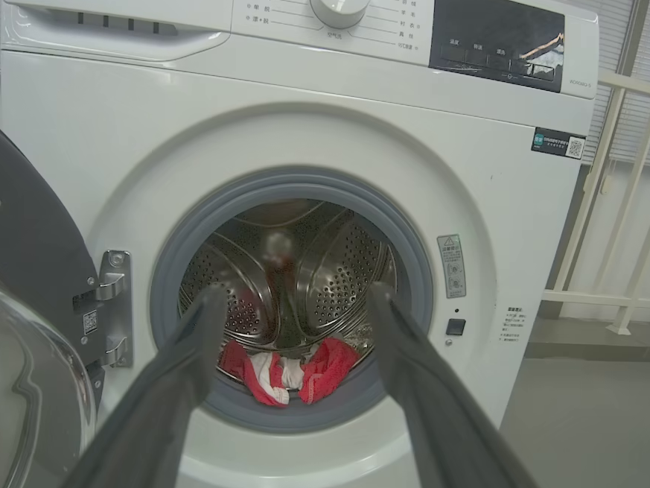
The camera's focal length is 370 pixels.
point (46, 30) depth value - 28.2 cm
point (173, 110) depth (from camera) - 33.1 cm
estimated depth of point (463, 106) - 36.1 cm
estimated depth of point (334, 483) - 46.5 cm
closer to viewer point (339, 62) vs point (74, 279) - Point (74, 279)
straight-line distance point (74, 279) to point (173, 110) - 17.6 cm
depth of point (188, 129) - 34.0 cm
